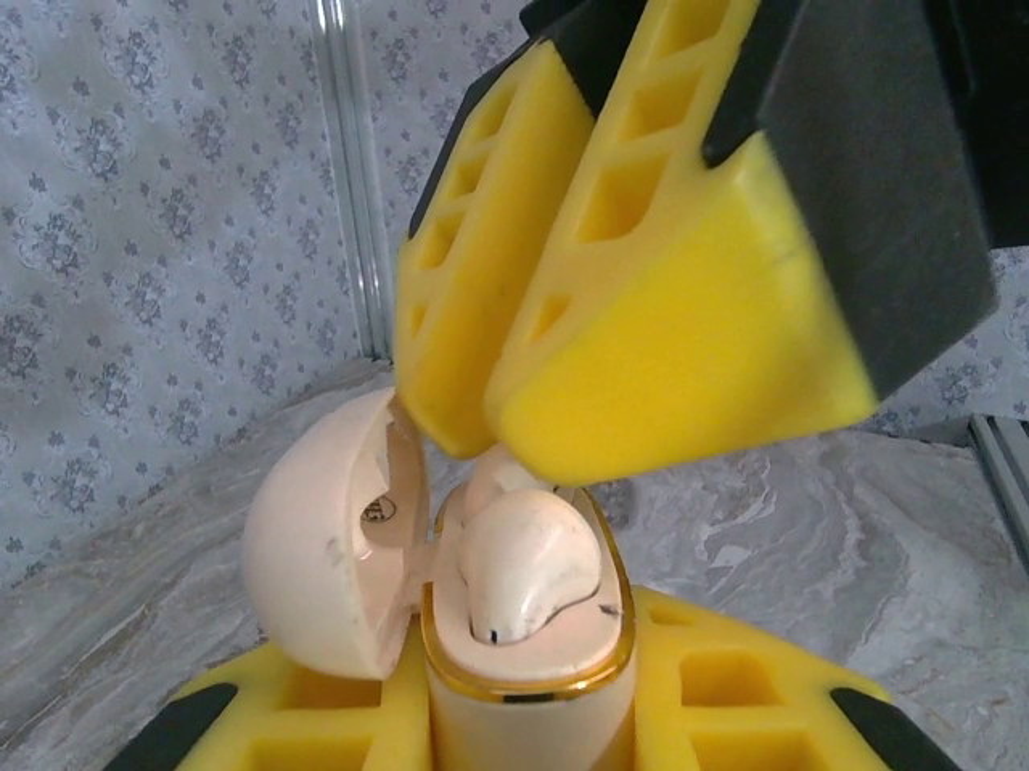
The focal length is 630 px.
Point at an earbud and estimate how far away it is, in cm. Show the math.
Location: (531, 550)
Endpoints: (518, 490), (542, 626)
Size in pixels = √((542 - 518)² + (626 - 490)²) = 138 px
Physical size ≈ 1.4 cm
Distance from the camera = focal length · physical size / size in pixels = 630 · 1.4 / 138 = 6.4 cm
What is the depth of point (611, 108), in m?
0.073
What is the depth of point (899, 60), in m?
0.064
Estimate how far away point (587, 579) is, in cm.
6.4
